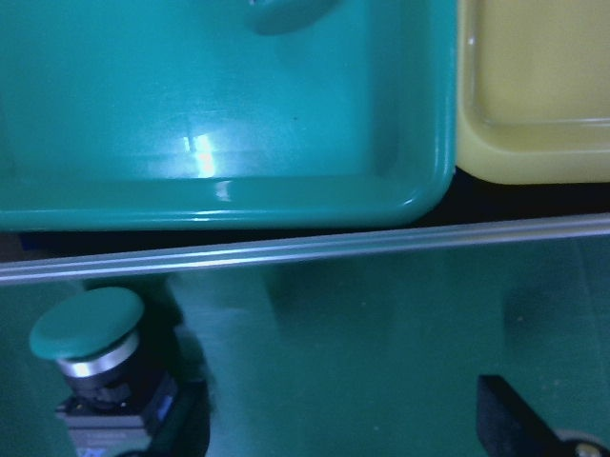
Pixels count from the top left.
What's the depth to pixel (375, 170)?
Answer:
0.214 m.
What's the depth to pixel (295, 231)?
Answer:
0.206 m.
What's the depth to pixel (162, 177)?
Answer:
0.232 m.
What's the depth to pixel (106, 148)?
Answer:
0.231 m.
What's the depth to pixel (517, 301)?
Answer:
0.160 m.
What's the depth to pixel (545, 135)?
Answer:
0.195 m.
